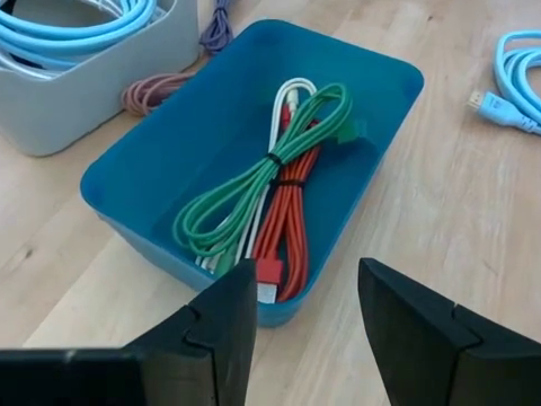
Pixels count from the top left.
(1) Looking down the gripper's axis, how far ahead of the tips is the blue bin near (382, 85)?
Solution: Roughly 6.7 in.
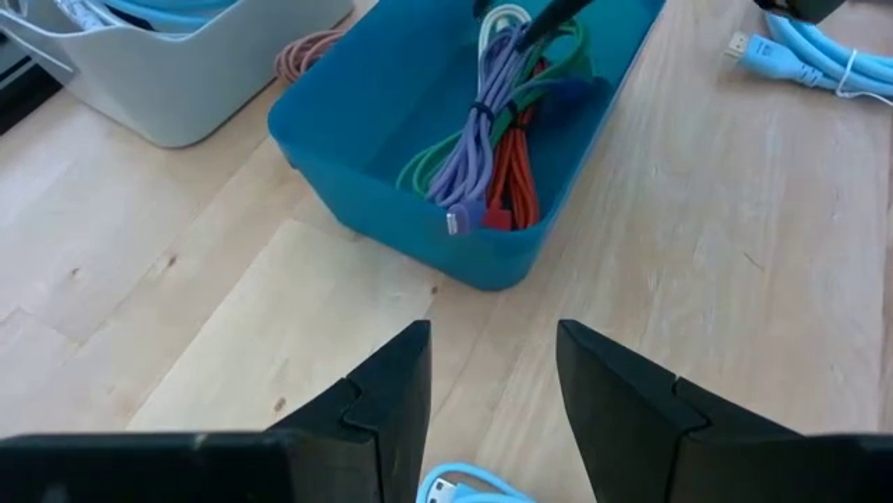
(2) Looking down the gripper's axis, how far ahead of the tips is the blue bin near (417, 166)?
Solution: Roughly 5.8 in.
